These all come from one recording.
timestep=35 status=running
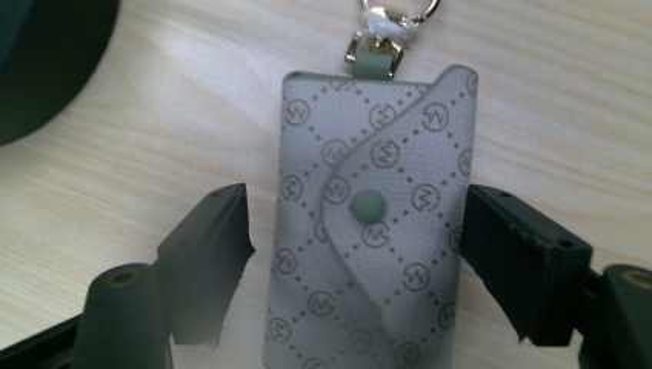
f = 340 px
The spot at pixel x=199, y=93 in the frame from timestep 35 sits 129 mm from the camera.
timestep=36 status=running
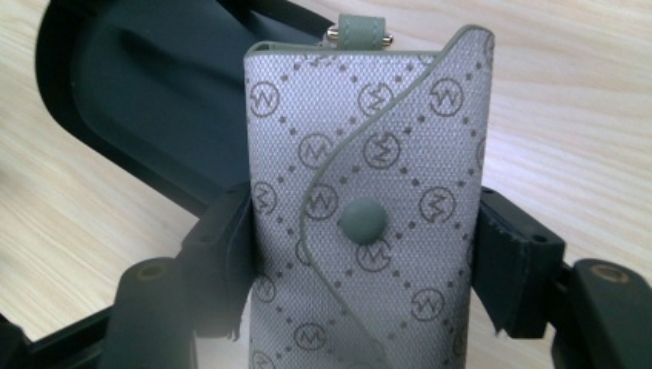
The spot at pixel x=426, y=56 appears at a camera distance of 71 mm.
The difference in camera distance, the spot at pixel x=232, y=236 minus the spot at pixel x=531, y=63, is -131 mm.
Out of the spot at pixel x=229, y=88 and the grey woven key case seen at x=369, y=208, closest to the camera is the grey woven key case seen at x=369, y=208.
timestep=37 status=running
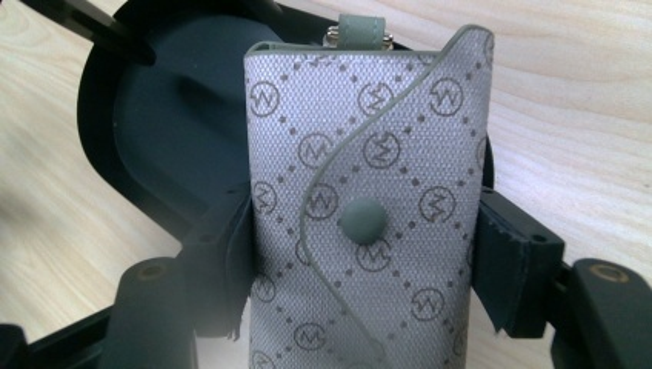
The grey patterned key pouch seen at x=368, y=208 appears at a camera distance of 75 mm.
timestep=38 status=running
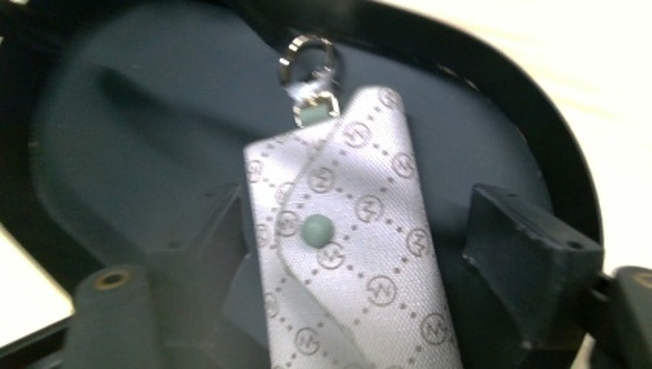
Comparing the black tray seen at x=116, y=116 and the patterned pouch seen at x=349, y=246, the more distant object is the black tray.
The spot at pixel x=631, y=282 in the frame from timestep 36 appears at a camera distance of 60 mm.
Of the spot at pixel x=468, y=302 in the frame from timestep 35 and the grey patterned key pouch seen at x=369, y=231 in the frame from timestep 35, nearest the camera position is the grey patterned key pouch seen at x=369, y=231 in the frame from timestep 35.
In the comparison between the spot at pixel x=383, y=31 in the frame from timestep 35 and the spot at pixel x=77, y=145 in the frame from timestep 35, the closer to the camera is the spot at pixel x=383, y=31 in the frame from timestep 35.
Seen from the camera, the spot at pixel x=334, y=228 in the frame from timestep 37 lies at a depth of 77 mm.
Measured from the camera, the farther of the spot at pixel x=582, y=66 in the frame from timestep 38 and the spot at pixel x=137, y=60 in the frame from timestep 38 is the spot at pixel x=137, y=60 in the frame from timestep 38.
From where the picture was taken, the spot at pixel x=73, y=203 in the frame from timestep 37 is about 278 mm away.
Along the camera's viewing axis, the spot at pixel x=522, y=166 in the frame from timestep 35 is 122 mm out.
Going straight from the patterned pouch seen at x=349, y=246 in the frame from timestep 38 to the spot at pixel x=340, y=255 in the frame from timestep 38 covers 4 mm.
